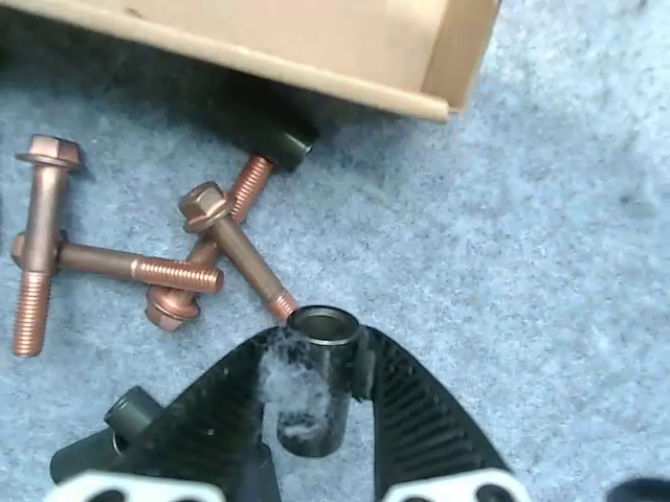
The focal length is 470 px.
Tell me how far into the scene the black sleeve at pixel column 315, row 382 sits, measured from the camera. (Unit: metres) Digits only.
0.110

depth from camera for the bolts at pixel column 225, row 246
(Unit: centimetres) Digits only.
16.0

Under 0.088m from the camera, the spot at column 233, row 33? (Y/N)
N.

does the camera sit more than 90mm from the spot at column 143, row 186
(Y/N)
Y.

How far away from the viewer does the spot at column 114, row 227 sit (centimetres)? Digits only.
17.5

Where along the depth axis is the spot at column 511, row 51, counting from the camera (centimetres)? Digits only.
15.6

